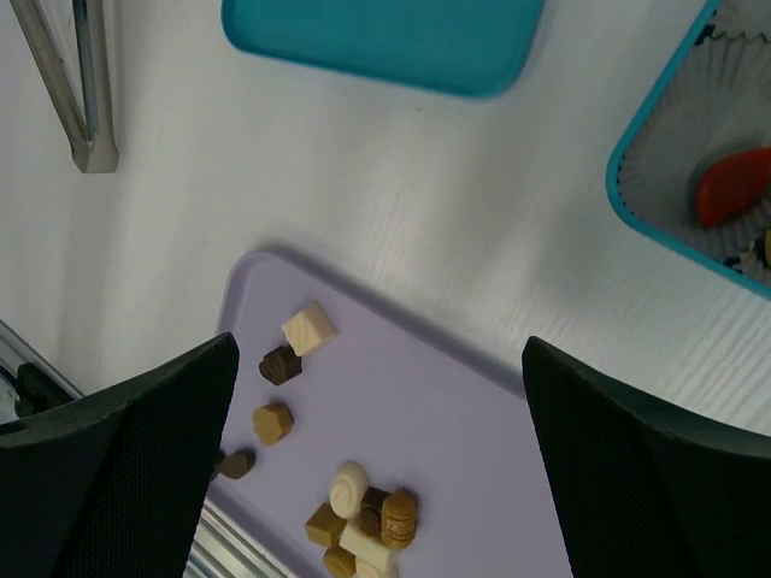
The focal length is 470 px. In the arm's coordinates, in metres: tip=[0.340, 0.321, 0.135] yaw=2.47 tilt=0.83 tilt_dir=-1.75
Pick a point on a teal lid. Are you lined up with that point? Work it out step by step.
Teal lid: at (459, 47)
Going straight down, the gripper lands at: (482, 290)
Error right in the picture ≈ -0.015 m
Error up in the picture ≈ 0.121 m
Picture right, in the arm's axes = (cos(yaw), sin(yaw)) = (cos(2.47), sin(2.47)) = (-0.783, 0.622)
Picture up, in the arm's axes = (-sin(yaw), cos(yaw)) = (-0.622, -0.783)
Move = error right × picture right + error up × picture up = -0.015 × (-0.783, 0.622) + 0.121 × (-0.622, -0.783) = (-0.064, -0.104) m
New position = tip + move = (0.340, 0.321) + (-0.064, -0.104) = (0.276, 0.217) m
Distance to move = √((-0.064)² + (-0.104)²) = 0.122 m
Lined up (within 0.02 m)? 0.122 ≥ 0.02, so no
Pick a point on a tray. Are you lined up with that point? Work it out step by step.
Tray: at (381, 400)
Going straight down, the gripper lands at: (482, 290)
Error right in the picture ≈ -0.061 m
Error up in the picture ≈ -0.075 m
Picture right, in the arm's axes = (cos(yaw), sin(yaw)) = (cos(2.47), sin(2.47)) = (-0.783, 0.622)
Picture up, in the arm's axes = (-sin(yaw), cos(yaw)) = (-0.622, -0.783)
Move = error right × picture right + error up × picture up = -0.061 × (-0.783, 0.622) + (-0.075) × (-0.622, -0.783) = (0.094, 0.021) m
New position = tip + move = (0.340, 0.321) + (0.094, 0.021) = (0.434, 0.342) m
Distance to move = √(0.094² + 0.021²) = 0.096 m
Lined up (within 0.02 m)? 0.096 ≥ 0.02, so no
